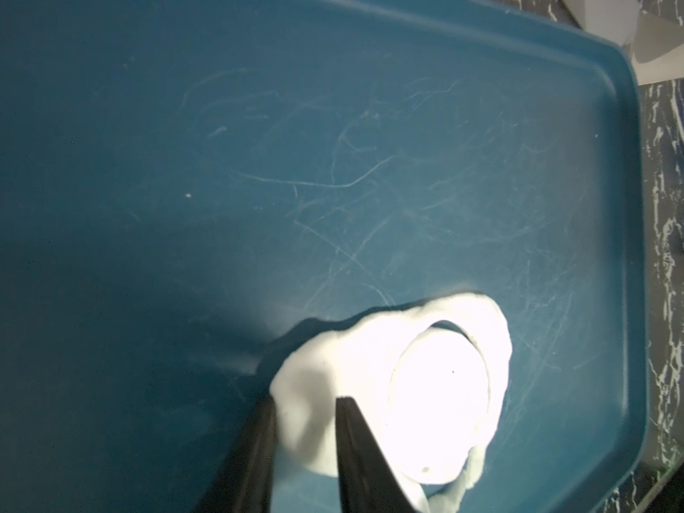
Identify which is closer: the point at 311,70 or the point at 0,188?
the point at 0,188

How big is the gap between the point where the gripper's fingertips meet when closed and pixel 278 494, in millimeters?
31

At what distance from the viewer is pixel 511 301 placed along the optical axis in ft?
0.526

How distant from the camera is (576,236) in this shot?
0.193 metres

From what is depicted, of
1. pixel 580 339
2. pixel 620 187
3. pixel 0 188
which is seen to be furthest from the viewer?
pixel 620 187

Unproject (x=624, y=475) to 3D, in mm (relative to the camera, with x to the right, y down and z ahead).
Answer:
(186, 136, 218)

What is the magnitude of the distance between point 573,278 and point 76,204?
0.243 meters

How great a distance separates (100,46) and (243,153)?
0.044 m

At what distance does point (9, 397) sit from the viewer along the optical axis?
0.062 metres

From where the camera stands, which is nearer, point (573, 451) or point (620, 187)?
point (573, 451)

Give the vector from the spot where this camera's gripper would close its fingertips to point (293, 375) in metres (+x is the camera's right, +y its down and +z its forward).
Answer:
(-0.006, -0.011, 0.001)

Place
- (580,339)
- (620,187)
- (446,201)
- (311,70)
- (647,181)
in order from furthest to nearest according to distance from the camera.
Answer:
1. (647,181)
2. (620,187)
3. (580,339)
4. (446,201)
5. (311,70)

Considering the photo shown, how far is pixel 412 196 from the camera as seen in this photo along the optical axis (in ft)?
0.409

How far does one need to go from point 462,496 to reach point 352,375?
9.5 cm

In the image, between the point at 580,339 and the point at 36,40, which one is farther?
the point at 580,339

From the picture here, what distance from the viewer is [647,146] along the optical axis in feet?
0.851

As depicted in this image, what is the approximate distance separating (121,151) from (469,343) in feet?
0.491

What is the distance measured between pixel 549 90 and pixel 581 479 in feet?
0.749

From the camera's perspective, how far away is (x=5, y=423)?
6.2 cm

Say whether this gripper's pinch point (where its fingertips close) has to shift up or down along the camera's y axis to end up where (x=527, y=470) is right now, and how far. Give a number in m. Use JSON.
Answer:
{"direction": "down", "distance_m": 0.063}

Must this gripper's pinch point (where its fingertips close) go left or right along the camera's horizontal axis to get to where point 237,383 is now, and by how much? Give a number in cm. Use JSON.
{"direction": "left", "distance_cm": 2.3}

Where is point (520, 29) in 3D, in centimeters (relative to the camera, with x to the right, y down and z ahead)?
(9.0, -10.9, 15.6)

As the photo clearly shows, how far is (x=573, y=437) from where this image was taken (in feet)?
0.652

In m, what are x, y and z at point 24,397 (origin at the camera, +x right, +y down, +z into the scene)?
(-0.080, 0.033, 0.064)

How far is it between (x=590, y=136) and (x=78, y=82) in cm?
26.3

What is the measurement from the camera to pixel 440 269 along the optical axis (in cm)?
13.4

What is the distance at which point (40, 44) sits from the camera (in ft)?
0.205
